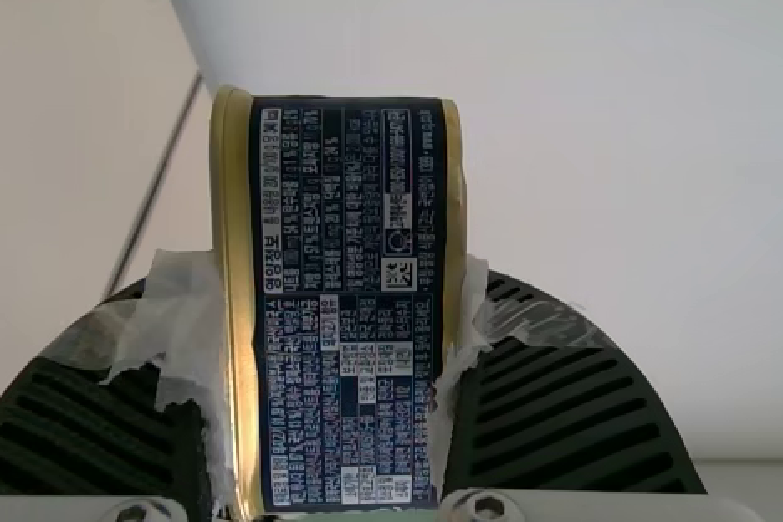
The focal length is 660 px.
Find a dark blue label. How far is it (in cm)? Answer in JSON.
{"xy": [348, 184], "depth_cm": 11.4}
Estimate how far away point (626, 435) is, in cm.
8.5
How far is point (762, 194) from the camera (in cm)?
68.8
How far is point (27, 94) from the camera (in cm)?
47.5
